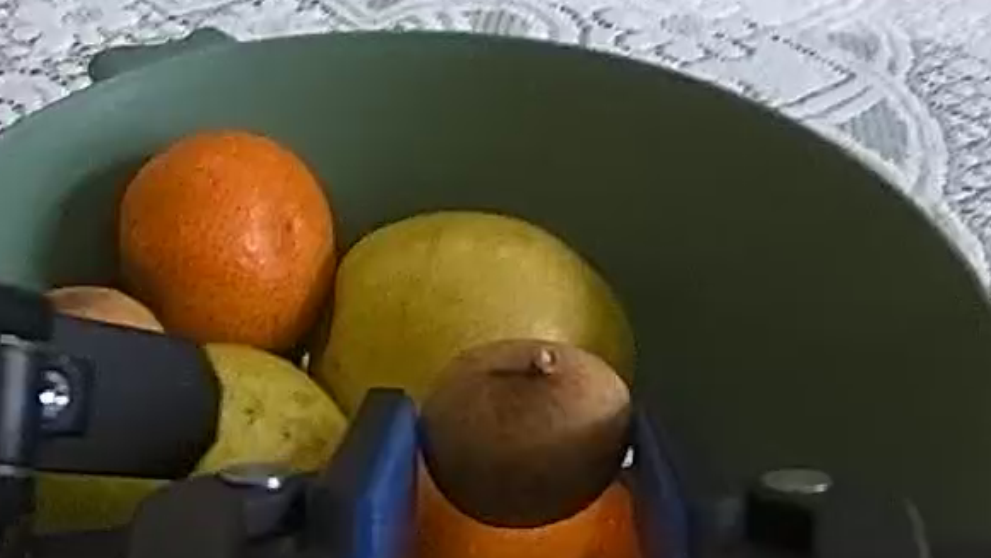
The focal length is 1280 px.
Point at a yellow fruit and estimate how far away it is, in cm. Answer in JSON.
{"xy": [439, 282], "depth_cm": 24.4}
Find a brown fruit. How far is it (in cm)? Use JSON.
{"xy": [524, 420], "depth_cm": 13.6}
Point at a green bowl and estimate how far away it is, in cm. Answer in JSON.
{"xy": [807, 321], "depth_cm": 25.0}
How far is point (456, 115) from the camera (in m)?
0.281
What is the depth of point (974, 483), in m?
0.185
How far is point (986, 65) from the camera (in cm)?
47.1
